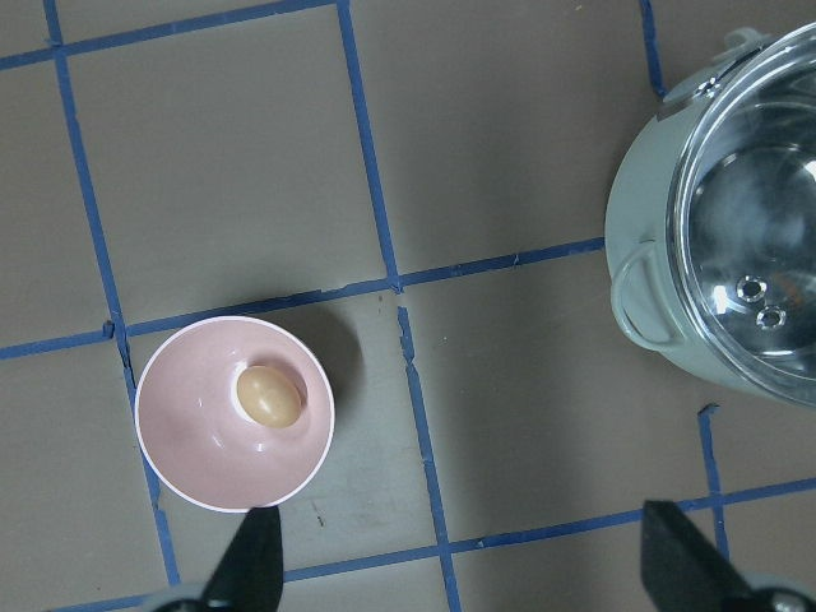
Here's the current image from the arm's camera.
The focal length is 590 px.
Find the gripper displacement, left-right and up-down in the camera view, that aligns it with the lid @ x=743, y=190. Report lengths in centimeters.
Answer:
In its own frame, the gripper should go toward the lid @ x=743, y=190 by 24.2 cm to the right and 11.6 cm up.
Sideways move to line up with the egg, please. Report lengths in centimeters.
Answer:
Measured left/right from the fingertips, the egg sits 12.6 cm to the left.
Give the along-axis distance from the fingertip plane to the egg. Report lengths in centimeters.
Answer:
The forward offset of the egg from the gripper's fingertips along the gripper's axis is 30.5 cm.
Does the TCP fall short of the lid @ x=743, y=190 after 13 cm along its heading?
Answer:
Yes.
